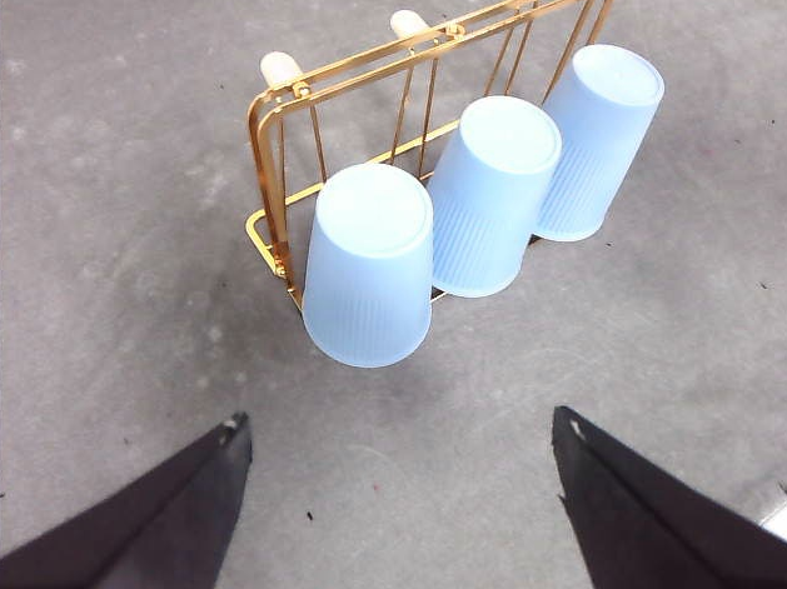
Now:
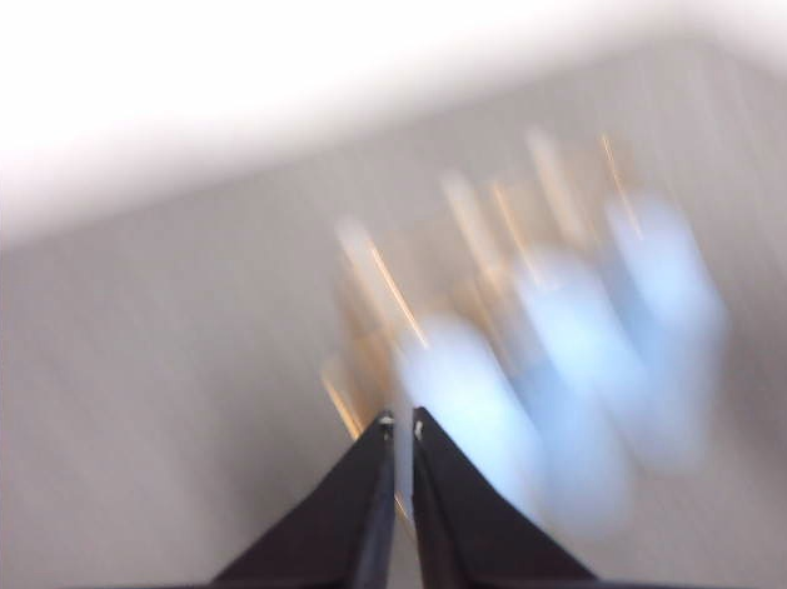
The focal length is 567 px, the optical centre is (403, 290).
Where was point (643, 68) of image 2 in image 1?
out of view
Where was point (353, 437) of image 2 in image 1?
[270, 267]
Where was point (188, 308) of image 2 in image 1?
[69, 112]
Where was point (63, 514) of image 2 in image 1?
out of view
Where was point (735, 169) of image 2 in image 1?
out of view
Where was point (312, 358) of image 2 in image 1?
[223, 179]
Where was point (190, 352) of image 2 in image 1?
[76, 165]
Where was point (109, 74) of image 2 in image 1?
out of view
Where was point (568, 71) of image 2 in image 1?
out of view
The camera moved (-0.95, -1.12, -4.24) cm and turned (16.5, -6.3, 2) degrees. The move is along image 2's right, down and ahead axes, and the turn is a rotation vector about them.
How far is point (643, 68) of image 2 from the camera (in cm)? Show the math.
In image 1: out of view, so can't triangulate
Depth by eye ≈ 82.4 cm
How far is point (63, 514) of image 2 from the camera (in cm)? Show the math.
In image 1: out of view, so can't triangulate
Depth by eye ≈ 41.4 cm
